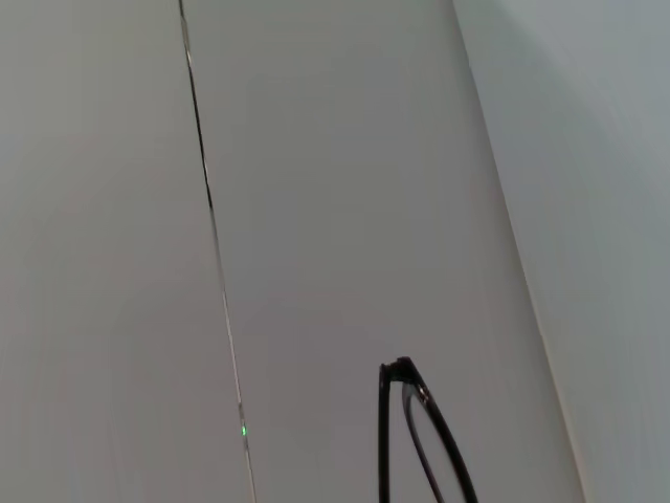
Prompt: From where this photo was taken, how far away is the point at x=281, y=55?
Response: 84.4 cm

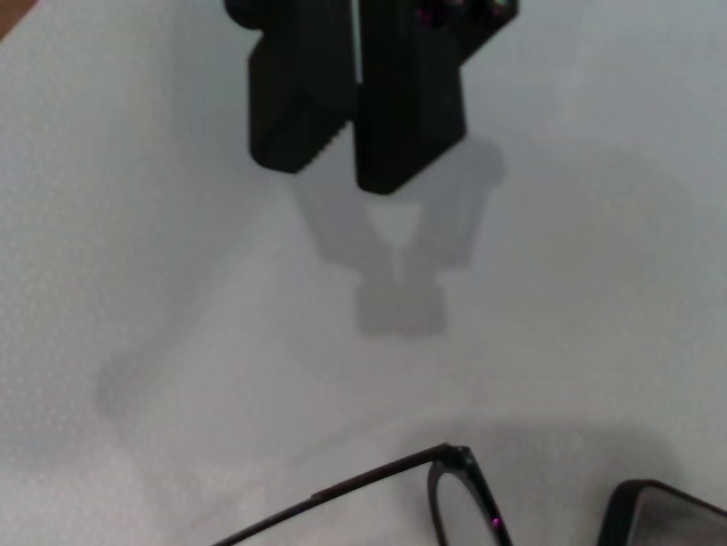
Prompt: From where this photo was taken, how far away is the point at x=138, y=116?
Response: 24.1 cm

